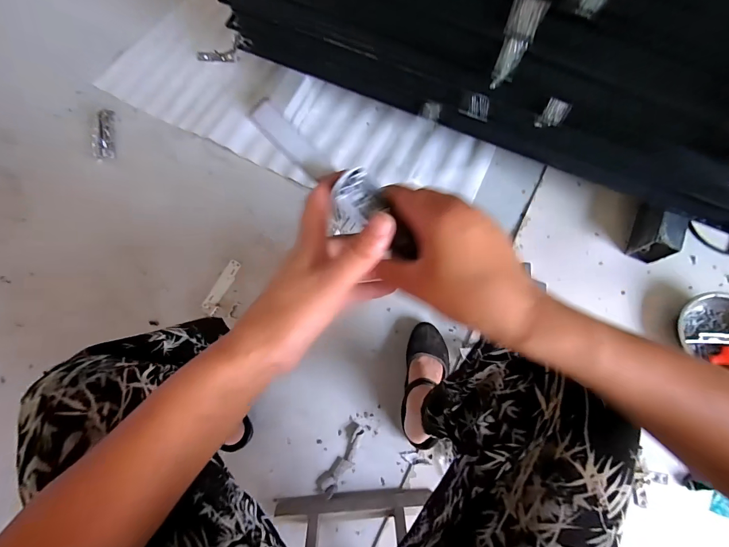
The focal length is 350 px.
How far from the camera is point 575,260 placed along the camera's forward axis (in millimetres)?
859

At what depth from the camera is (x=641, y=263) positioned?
33.47 inches

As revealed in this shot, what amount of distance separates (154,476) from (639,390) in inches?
11.21

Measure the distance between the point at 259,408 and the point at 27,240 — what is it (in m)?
0.753

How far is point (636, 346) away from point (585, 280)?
28.96 inches

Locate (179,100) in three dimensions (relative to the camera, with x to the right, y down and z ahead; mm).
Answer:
(-532, -499, 1003)

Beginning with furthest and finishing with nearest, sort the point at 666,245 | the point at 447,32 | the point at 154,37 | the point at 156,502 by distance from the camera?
the point at 154,37 → the point at 666,245 → the point at 447,32 → the point at 156,502

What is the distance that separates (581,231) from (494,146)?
31.5cm

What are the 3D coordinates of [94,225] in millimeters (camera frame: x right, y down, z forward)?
(-690, -123, 902)

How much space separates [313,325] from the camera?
210mm

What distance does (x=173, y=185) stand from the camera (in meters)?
0.941

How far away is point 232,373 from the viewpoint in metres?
0.199

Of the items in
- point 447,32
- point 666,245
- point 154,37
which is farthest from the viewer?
point 154,37

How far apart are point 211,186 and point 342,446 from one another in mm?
731

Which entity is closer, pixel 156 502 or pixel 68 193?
pixel 156 502

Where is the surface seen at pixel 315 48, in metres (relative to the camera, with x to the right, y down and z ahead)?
(-0.114, -0.529, 0.809)

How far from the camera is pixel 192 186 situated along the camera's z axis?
94.2 cm

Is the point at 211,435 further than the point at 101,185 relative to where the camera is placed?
No

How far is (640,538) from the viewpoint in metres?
0.702

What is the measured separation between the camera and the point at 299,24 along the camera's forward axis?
761 millimetres

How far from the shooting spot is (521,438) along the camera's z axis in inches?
12.42

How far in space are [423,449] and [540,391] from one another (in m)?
0.478

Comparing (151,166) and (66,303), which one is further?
(151,166)
